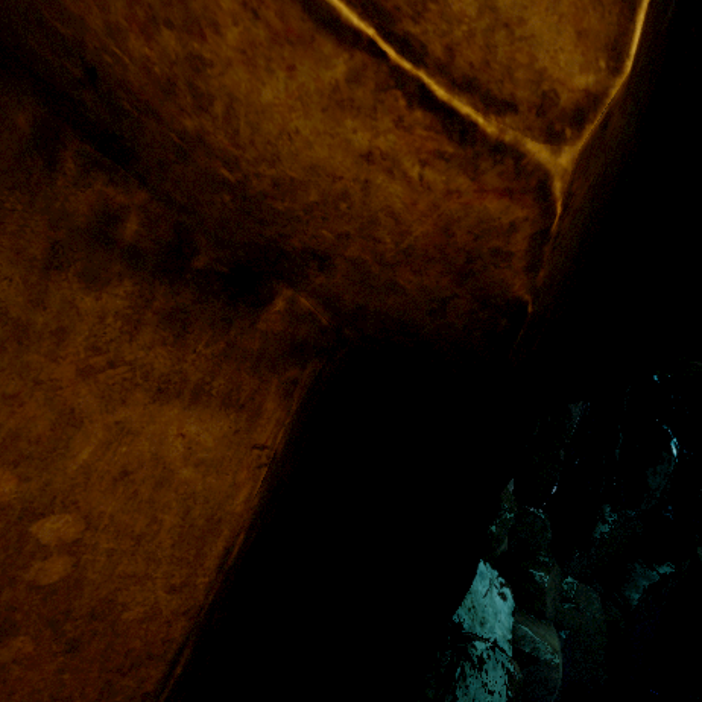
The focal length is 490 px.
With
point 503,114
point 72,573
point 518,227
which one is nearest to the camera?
point 503,114

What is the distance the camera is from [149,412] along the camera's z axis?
1605 mm

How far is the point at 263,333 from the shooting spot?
1.79m

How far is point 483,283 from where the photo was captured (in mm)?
1640

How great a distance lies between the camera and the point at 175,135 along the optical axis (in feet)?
4.56

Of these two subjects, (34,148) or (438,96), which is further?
(34,148)

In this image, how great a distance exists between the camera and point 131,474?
1.59 metres

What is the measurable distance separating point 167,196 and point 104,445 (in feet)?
2.67

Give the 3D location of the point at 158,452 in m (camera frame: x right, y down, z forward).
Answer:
(-0.62, 0.33, 1.62)

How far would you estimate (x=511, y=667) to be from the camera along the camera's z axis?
5282mm

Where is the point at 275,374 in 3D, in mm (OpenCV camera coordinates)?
(-270, 87, 1788)

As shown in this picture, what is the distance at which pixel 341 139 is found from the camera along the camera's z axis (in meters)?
1.27

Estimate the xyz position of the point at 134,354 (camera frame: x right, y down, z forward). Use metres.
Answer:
(-0.68, 0.01, 1.59)

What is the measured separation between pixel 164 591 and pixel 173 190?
1.30 metres

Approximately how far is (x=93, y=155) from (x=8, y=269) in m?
0.43

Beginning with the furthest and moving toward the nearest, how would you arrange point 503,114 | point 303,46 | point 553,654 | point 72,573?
point 553,654 > point 72,573 > point 503,114 > point 303,46

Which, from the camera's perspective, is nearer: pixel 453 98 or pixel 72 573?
pixel 453 98

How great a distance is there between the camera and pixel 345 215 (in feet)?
4.83

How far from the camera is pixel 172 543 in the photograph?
1.64 metres

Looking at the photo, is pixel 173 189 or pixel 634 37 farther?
pixel 173 189

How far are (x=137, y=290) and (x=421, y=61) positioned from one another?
1.09m

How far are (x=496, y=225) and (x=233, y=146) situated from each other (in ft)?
2.54

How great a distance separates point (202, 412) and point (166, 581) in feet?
1.85
